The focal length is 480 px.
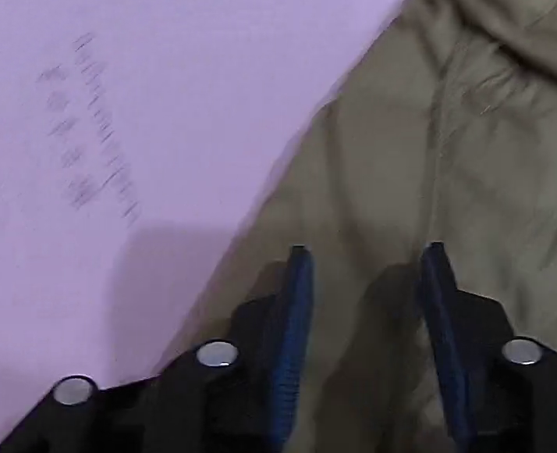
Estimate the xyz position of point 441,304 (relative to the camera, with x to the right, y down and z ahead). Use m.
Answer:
(0.032, 0.017, 0.094)

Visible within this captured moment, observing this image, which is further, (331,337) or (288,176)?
(288,176)

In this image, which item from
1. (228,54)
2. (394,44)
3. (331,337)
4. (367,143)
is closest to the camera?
(331,337)

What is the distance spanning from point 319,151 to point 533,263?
0.255 feet

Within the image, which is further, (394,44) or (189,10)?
(189,10)

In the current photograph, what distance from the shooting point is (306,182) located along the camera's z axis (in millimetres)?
154

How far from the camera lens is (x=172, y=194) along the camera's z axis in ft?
0.588

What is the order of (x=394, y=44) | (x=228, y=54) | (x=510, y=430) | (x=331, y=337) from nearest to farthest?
(x=510, y=430), (x=331, y=337), (x=394, y=44), (x=228, y=54)

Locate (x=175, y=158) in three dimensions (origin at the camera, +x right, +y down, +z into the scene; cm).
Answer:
(-4.1, -2.6, 18.6)

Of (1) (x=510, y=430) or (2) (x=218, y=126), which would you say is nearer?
(1) (x=510, y=430)

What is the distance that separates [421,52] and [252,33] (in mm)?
84

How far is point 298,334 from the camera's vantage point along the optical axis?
9.6cm

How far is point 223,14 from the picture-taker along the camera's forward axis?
220 millimetres

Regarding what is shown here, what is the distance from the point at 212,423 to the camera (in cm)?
7.3

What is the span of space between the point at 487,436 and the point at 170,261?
126 mm

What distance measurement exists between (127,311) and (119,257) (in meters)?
0.020

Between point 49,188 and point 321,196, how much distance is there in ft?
0.362

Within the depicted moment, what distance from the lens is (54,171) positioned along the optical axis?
183 millimetres

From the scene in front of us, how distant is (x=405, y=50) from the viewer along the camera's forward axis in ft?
0.572

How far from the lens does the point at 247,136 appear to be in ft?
0.623

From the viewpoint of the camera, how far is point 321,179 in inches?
6.04

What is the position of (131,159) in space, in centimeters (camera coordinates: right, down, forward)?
(-5.9, -2.4, 18.5)

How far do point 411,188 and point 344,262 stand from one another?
1.27 inches
